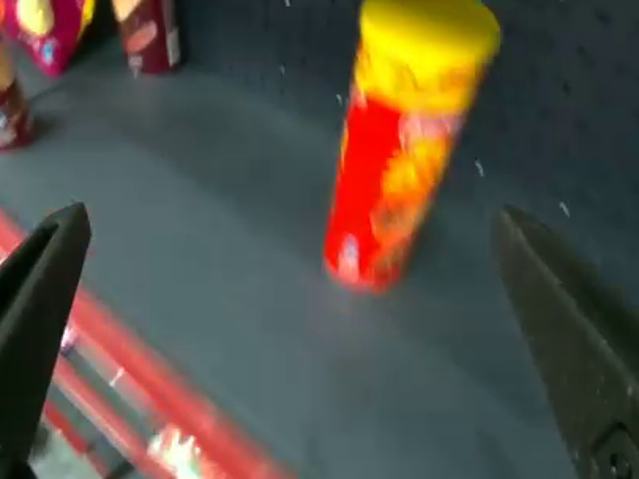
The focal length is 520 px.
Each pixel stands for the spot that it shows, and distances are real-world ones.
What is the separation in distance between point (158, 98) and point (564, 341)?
534mm

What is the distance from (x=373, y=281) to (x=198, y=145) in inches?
8.99

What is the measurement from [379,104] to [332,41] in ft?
0.833

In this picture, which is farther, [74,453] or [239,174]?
[74,453]

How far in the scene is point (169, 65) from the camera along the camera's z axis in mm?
579

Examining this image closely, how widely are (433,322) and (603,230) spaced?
0.520ft

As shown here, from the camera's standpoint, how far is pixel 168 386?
0.346 m

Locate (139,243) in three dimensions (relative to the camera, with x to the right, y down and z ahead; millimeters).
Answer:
(-150, 3, 418)

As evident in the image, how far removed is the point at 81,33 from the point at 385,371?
1.655ft

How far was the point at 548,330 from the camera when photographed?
0.347ft

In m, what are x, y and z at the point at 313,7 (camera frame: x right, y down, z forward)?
(-0.007, -0.221, 0.497)

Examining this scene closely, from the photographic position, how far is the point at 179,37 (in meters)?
0.604

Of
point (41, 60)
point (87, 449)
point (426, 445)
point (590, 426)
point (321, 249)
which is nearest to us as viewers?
point (590, 426)

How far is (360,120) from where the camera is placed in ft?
0.978

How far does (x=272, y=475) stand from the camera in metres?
0.317

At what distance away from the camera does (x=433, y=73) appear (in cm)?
25.6

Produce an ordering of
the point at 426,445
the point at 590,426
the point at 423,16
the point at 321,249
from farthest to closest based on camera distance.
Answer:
the point at 321,249
the point at 426,445
the point at 423,16
the point at 590,426

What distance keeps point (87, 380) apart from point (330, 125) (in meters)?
0.537

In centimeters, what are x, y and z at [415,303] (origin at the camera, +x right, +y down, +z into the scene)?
(7.3, 5.0, 42.0)

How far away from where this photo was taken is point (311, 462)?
32.5 centimetres

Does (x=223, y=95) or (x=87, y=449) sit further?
(x=87, y=449)

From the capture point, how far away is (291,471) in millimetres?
319
